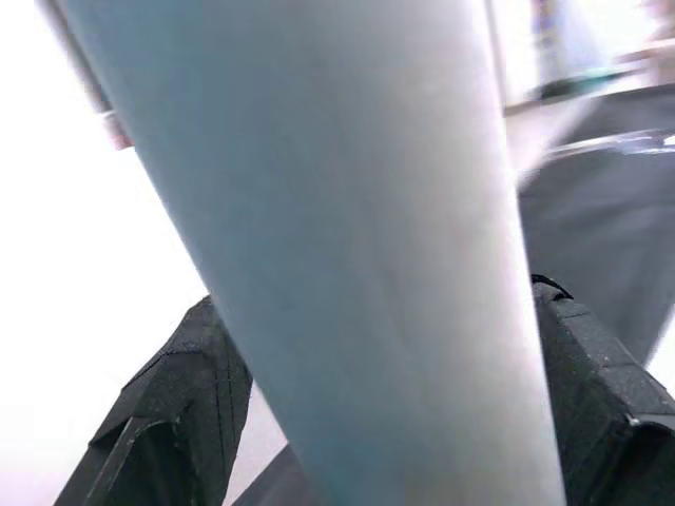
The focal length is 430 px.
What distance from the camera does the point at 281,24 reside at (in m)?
0.040

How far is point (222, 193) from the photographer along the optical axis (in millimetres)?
46

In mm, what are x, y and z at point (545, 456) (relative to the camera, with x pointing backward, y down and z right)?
(-65, 32, 32)

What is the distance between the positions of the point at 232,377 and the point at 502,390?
0.045m

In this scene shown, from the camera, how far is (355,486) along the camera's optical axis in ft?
0.219

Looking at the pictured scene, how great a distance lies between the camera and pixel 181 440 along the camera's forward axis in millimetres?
62

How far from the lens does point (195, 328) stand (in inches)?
2.73

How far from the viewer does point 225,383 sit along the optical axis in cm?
7.2

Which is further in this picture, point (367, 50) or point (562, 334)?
point (562, 334)

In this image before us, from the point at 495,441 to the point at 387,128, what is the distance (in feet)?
0.153

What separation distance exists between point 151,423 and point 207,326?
1.6cm

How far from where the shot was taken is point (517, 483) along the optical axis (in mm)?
64

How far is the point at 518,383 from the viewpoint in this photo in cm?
6.0

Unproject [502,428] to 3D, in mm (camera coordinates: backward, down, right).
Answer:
(-61, 26, 24)

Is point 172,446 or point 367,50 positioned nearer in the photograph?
point 367,50

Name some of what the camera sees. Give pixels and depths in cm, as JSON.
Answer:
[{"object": "leg", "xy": [348, 265], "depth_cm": 4.9}]
